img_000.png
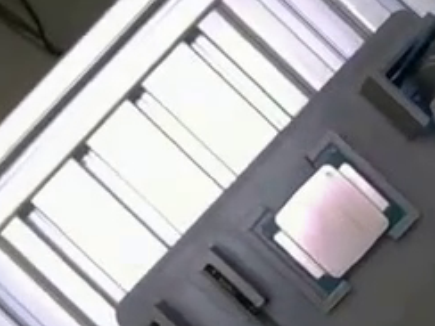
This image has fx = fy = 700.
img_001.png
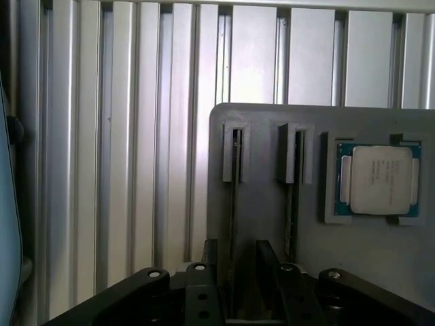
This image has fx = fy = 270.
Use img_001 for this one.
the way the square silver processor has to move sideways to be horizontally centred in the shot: left.
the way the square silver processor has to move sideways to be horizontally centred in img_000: left.
